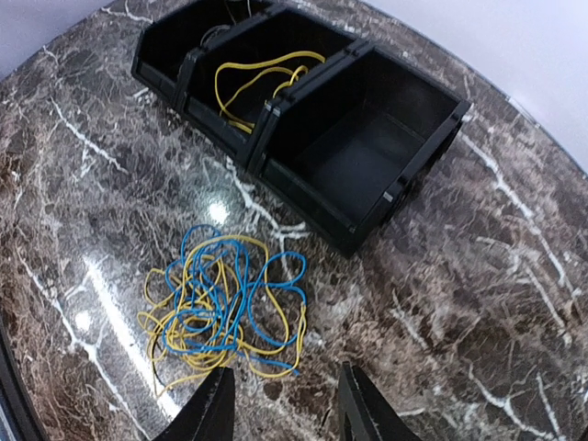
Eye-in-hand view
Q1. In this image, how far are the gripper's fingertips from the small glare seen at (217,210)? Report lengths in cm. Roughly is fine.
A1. around 22 cm

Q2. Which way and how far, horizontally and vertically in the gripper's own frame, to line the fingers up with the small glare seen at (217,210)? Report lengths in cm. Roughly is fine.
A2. left: 7 cm, then down: 3 cm

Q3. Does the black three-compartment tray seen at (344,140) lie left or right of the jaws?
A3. right

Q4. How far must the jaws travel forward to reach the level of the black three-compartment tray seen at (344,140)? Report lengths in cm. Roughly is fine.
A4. around 26 cm

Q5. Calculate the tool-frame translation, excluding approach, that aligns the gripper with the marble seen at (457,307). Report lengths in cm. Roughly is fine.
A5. right: 15 cm, then down: 9 cm

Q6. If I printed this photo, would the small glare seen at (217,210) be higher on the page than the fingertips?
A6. yes

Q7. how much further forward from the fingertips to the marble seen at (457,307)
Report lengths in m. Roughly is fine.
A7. around 0.13 m

